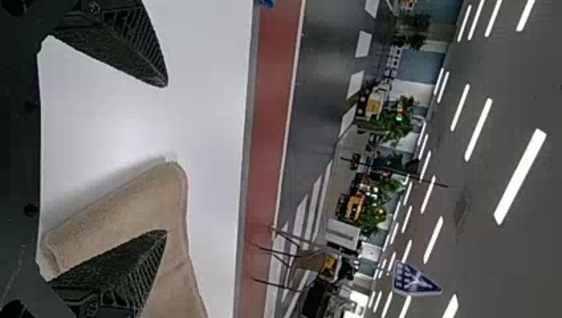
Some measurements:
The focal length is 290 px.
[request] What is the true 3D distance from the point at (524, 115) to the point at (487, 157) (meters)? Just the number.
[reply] 1.187
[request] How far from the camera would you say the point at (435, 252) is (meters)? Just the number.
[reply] 6.579
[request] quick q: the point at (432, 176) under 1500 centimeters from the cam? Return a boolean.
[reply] true
